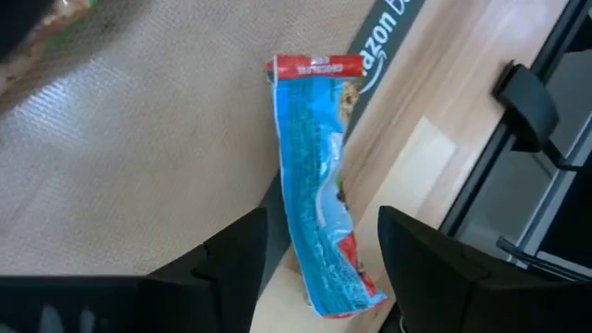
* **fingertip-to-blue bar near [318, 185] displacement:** 0.2 cm left, 0.6 cm up and 2.1 cm forward.
